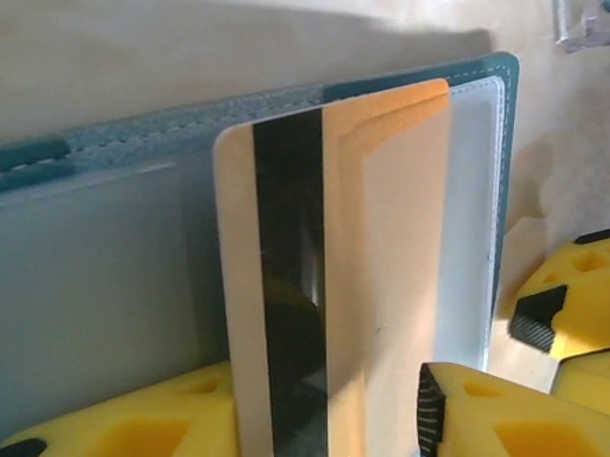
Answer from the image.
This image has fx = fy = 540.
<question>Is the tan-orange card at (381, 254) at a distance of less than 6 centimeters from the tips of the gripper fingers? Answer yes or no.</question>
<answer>Yes.</answer>
